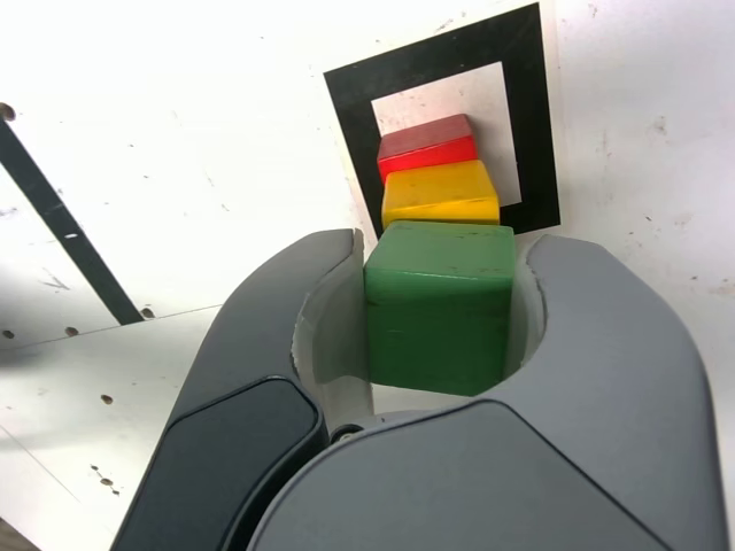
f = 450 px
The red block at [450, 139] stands 0.04 m high.
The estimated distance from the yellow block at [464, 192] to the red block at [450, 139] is 0.04 m.
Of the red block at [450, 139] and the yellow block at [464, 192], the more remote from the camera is the red block.
